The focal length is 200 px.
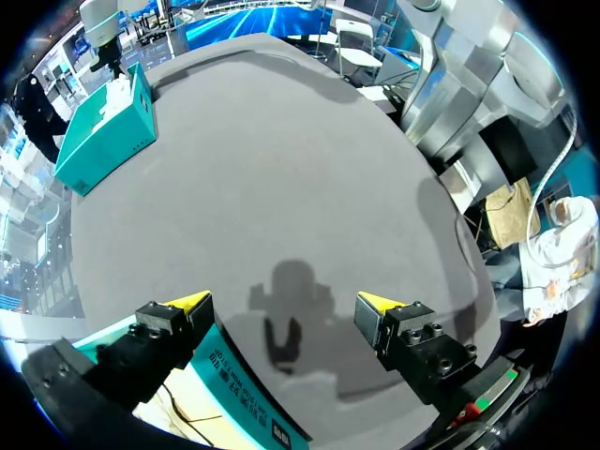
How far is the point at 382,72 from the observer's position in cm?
90.4

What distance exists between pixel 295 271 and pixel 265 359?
0.533 ft

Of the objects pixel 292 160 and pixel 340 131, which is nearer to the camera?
pixel 292 160

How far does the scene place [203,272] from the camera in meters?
0.308

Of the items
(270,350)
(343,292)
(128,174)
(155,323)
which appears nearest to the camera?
(155,323)

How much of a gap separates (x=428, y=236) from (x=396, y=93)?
0.969 meters

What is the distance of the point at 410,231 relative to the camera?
0.364m

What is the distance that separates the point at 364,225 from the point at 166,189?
405 millimetres

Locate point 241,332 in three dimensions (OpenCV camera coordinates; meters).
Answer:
(-0.086, 0.176, 0.283)

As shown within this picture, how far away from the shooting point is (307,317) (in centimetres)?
30.0

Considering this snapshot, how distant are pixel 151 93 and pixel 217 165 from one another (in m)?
0.502

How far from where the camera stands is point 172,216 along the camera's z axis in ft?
1.089

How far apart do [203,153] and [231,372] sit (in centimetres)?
41.4

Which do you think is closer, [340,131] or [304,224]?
[304,224]

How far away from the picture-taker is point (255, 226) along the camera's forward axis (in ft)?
1.119

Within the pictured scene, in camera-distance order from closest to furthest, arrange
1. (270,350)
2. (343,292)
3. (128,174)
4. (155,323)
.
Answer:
(155,323)
(270,350)
(343,292)
(128,174)

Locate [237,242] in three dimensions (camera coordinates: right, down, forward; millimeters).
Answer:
(-97, 30, 330)

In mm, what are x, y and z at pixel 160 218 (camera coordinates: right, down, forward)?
(-263, -11, 328)

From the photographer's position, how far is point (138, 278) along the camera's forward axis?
0.286 metres

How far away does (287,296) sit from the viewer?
0.309 metres

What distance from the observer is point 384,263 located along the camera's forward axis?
1.113ft

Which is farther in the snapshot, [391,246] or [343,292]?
[391,246]

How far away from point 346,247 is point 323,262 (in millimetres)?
49
